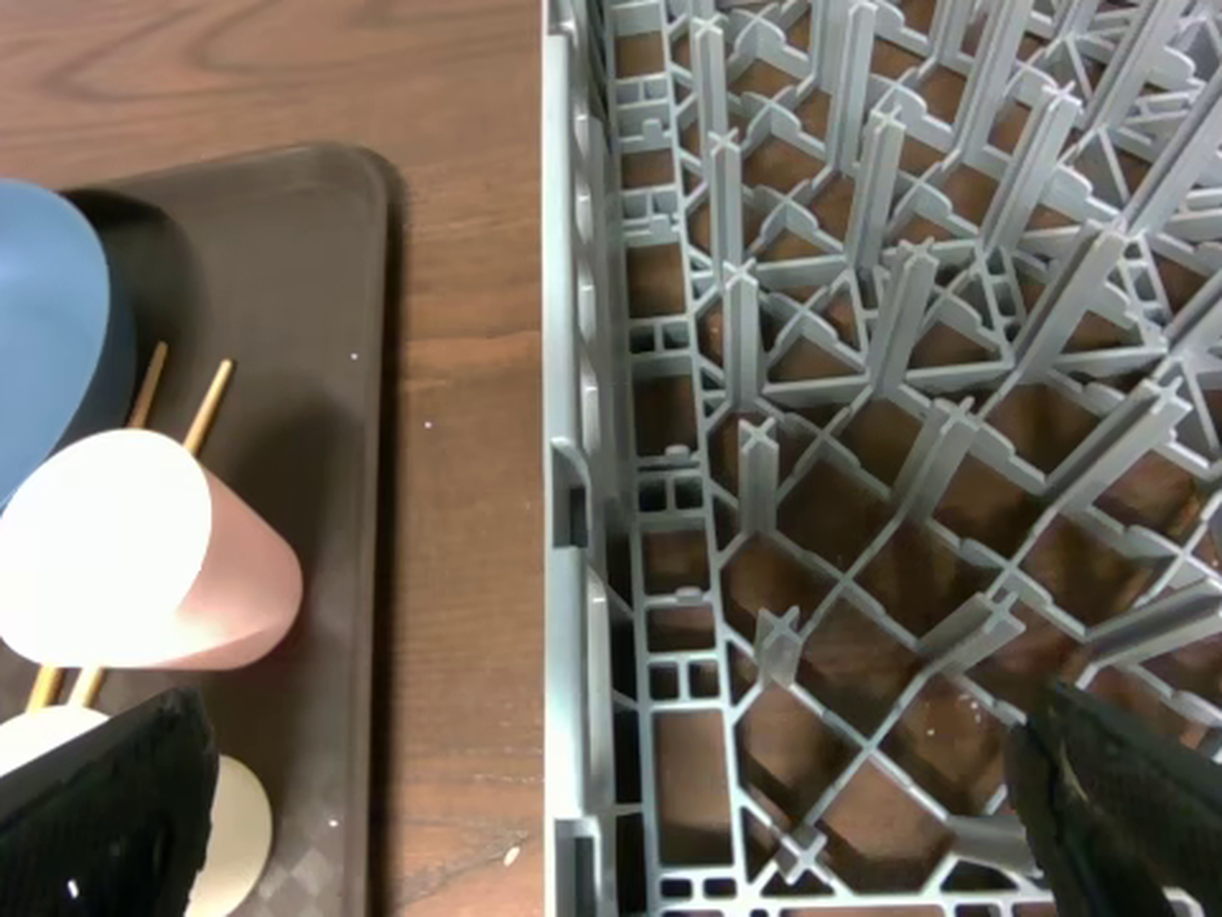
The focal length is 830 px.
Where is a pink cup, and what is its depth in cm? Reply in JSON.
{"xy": [141, 571], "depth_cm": 25.1}
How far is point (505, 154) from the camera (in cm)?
40.5
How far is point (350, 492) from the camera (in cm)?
34.5
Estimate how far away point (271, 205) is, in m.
0.412
